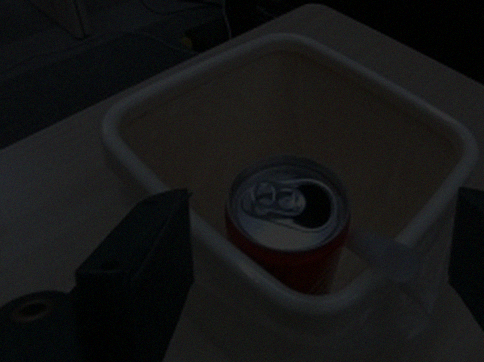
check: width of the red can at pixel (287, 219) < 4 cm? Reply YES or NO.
NO
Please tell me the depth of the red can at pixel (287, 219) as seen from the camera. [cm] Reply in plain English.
Relative to the camera, the red can at pixel (287, 219) sits at a depth of 18.5 cm.
